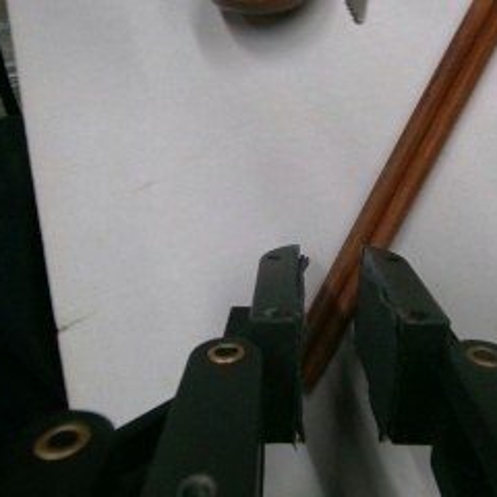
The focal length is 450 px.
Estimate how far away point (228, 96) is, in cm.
14.9
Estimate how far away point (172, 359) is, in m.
0.111
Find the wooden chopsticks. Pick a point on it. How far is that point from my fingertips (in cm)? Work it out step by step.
Where the fingertips would meet: pixel (318, 283), depth ≈ 11.2 cm
Wooden chopsticks: pixel (408, 172), depth ≈ 12.9 cm
Ahead = object depth - fingertip depth = 12.9 - 11.2 = 1.7 cm
Right of the fingertips ≈ 2.7 cm
Down from the fingertips ≈ -3.0 cm
Distance = √(ahead² + right² + down²) = √(1.7² + 2.7² + (-3.0)²) = 4.4 cm
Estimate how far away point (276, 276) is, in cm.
8.6
